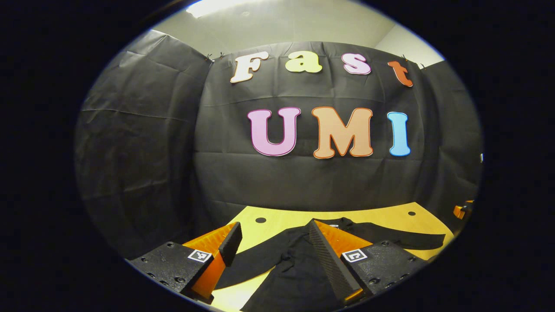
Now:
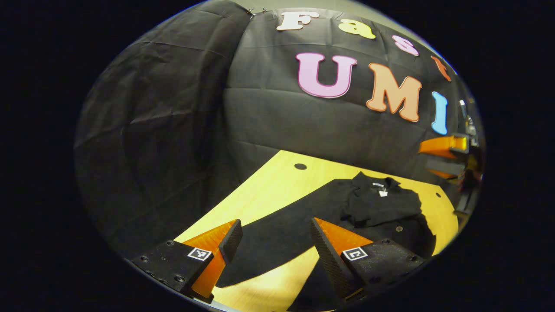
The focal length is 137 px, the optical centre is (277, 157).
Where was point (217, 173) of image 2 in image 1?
[200, 225]
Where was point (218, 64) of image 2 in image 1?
[183, 131]
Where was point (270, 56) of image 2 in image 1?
[226, 119]
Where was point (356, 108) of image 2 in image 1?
[306, 160]
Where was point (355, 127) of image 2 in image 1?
[308, 177]
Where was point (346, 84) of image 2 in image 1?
[292, 139]
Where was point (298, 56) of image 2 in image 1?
[249, 115]
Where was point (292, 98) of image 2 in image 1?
[248, 160]
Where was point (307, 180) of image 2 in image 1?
[264, 232]
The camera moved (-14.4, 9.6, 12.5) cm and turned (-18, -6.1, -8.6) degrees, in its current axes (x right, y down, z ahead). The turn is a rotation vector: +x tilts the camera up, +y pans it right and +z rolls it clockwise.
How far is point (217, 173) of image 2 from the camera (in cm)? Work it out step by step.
In image 1: (200, 225)
Lens distortion: too large to triangulate
Depth by eye: about 81.7 cm
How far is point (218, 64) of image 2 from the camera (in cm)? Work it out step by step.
In image 1: (183, 131)
Lens distortion: too large to triangulate
Depth by eye: about 53.5 cm
